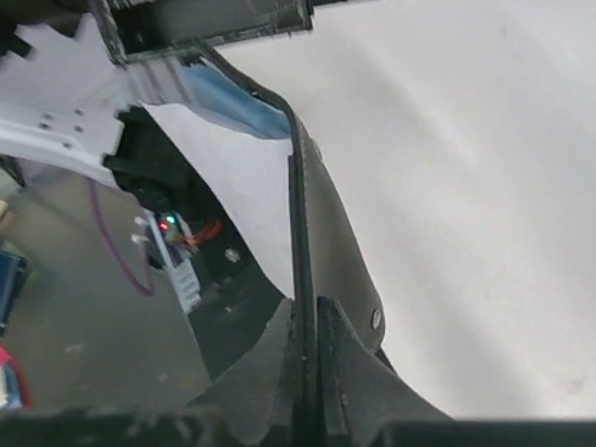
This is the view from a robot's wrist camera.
Would you say the point at x=470, y=140 sits under 0.4m away from the camera? Return a boolean.
Answer: false
Tell me how far into the scene the point at x=76, y=325 sits, measured from the camera. (Unit: m) A rough figure will do.
Answer: Maybe 0.67m.
Tell me how far into the scene the point at x=302, y=296 sits, measured from the camera. (Unit: m) A rough figure will do.
Answer: Approximately 0.12m.
